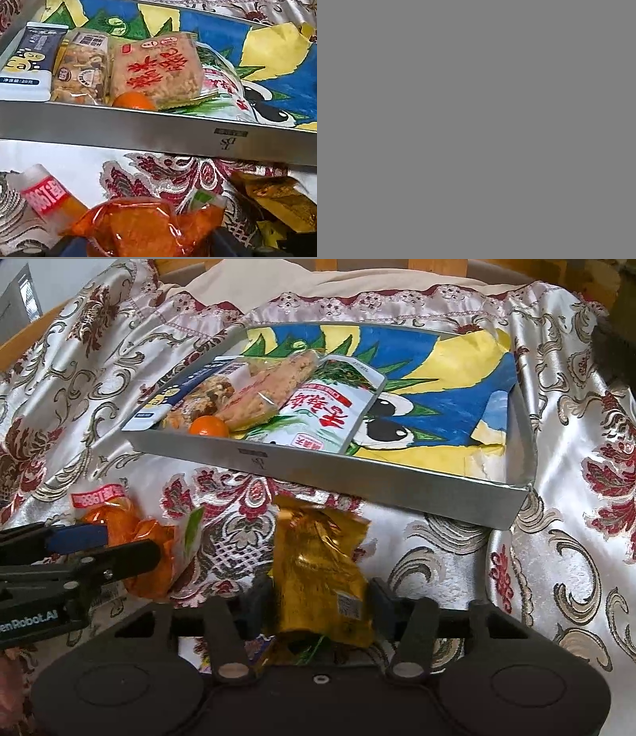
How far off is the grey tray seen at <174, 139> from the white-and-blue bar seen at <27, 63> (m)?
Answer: 0.120 m
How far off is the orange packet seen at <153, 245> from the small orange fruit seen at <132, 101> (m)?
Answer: 0.115 m
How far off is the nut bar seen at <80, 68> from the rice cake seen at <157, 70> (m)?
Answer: 0.061 m
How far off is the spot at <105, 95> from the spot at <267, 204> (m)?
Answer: 0.140 m
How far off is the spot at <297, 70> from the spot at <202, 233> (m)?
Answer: 0.319 m
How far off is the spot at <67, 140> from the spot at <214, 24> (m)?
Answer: 0.288 m
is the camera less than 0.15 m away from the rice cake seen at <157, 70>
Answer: no
